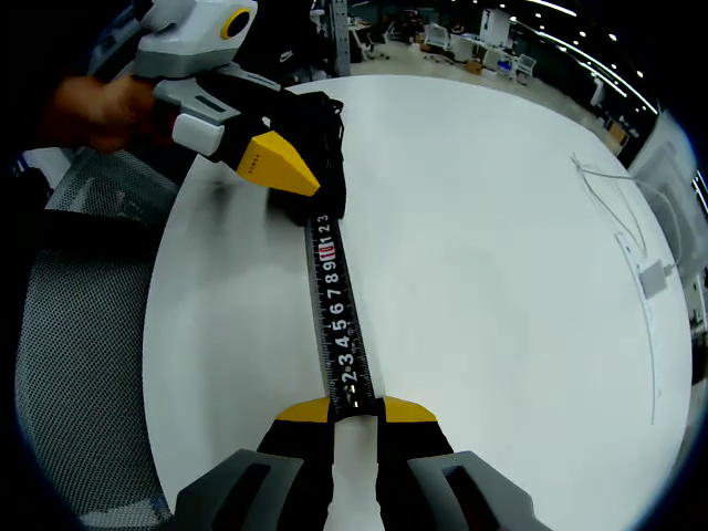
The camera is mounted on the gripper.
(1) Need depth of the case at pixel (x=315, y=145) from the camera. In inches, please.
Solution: 5.4 in
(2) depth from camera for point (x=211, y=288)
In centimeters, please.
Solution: 16.0 cm
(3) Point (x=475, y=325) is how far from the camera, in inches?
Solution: 5.5 in
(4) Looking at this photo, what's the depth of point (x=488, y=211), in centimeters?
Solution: 17.7 cm
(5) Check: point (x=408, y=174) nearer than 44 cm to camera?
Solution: yes
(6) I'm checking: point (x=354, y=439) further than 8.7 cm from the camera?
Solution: yes
